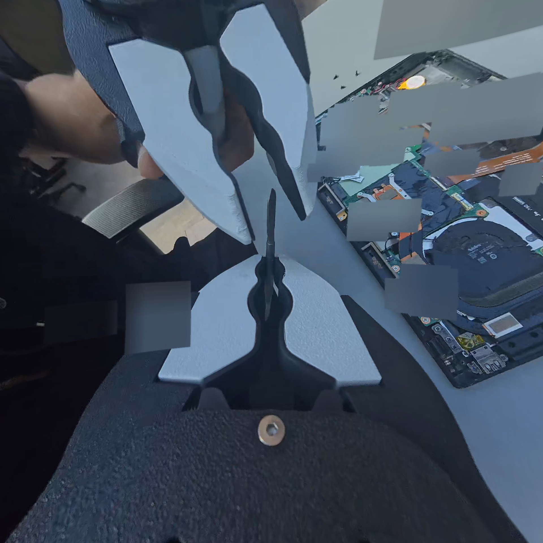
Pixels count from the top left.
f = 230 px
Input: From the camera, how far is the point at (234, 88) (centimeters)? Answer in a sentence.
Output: The distance between the lens and the point at (234, 88) is 10.6 centimeters.
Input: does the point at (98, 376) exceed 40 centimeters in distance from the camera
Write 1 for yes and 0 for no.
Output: 0
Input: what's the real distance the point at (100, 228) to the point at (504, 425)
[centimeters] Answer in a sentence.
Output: distance from the point at (100, 228) to the point at (504, 425) is roughly 56.9 centimeters
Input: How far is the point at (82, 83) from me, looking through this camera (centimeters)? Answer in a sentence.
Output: In camera coordinates, the point at (82, 83) has a depth of 21.3 centimeters.
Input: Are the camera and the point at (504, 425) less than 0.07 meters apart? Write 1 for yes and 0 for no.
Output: 0
